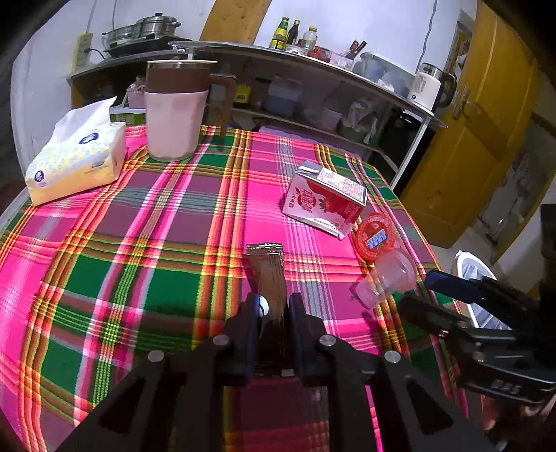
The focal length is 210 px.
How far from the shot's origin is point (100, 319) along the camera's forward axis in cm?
10.1

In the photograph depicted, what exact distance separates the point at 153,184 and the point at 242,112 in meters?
1.046

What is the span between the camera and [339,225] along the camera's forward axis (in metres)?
0.206

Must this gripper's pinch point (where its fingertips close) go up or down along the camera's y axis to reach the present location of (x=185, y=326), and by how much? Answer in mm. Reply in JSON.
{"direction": "down", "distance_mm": 19}

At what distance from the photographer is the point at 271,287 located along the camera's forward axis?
4.97 inches

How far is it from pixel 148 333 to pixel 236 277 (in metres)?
0.077

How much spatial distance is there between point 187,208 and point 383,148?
48.32 inches

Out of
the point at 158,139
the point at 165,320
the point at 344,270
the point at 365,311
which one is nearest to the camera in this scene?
the point at 165,320

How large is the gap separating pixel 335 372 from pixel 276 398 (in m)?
0.066

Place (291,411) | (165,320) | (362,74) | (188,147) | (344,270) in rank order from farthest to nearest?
(362,74)
(188,147)
(344,270)
(165,320)
(291,411)

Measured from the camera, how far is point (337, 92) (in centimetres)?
96.8

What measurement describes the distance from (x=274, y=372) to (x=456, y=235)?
1786mm

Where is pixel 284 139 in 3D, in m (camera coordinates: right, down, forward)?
(0.016, -0.186, 0.353)

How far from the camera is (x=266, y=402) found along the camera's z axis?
0.329 ft

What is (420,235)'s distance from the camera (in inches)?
10.72

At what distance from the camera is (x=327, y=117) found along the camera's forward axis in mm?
936

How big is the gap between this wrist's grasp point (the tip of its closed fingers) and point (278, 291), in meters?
0.010

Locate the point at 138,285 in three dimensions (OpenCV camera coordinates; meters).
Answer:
(-0.098, 0.031, 0.128)

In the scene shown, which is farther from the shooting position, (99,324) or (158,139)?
(158,139)

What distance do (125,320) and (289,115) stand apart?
1.128m

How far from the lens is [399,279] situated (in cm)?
14.0

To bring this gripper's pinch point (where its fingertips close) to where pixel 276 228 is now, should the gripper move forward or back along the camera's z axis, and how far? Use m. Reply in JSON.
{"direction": "forward", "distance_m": 0.072}

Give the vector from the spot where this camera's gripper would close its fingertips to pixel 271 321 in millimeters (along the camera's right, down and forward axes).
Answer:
(-2, 8, -19)

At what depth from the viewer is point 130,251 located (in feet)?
0.473

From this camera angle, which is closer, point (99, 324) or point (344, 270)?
point (99, 324)

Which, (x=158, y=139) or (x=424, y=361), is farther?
(x=158, y=139)

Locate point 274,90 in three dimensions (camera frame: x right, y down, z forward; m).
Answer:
(-0.005, -0.757, 0.868)
